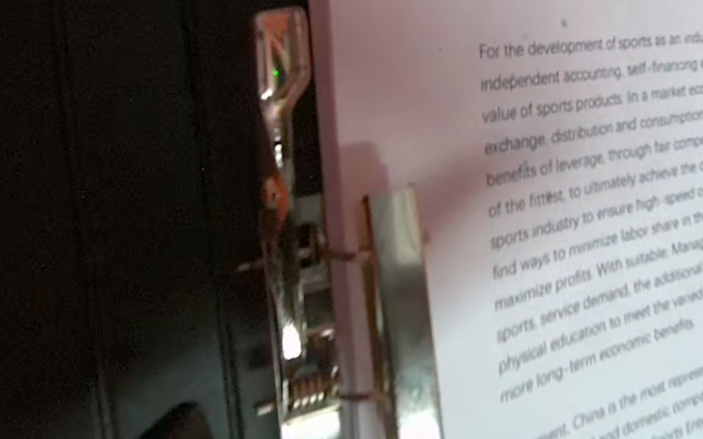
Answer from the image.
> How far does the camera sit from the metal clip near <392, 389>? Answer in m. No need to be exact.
0.12
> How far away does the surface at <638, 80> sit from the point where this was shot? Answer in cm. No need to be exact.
14
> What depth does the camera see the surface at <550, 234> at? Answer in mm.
139
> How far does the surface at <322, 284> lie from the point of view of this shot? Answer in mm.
129
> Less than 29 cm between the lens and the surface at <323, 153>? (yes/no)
Yes.
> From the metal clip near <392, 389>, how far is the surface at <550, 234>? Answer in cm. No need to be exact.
5
